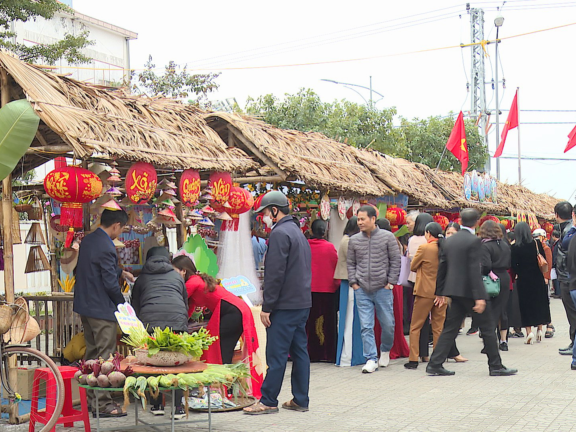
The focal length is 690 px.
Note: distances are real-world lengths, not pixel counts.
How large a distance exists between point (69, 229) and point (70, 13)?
23568 mm

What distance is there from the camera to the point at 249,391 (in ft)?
23.4

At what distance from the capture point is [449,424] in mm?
6258

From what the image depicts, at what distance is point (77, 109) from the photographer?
677cm

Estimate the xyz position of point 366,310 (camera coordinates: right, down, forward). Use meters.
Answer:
(1.03, 1.23, 9.16)

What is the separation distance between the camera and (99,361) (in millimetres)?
5487

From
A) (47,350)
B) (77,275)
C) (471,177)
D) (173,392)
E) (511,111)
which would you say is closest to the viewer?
(173,392)

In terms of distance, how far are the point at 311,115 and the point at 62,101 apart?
1717 cm

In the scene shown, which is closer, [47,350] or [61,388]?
[61,388]

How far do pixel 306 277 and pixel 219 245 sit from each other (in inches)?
126

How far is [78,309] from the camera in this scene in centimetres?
638

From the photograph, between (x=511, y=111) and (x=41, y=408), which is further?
(x=511, y=111)

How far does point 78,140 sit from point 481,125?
75.1 ft

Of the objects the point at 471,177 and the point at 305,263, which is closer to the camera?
the point at 305,263

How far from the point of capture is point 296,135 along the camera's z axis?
12022 mm

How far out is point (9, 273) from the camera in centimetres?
619

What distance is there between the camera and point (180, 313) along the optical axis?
639 centimetres

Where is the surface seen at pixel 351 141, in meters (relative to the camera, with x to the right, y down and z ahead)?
(2.14, -2.52, 23.63)

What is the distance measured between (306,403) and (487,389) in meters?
2.29

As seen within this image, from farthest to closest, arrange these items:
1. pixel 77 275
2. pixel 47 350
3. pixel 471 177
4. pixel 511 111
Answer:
pixel 511 111 → pixel 471 177 → pixel 47 350 → pixel 77 275

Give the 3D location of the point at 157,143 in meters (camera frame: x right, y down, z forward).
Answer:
(-1.47, -0.82, 7.73)

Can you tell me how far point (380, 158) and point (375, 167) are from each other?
1494 millimetres

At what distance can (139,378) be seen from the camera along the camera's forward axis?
5166 millimetres
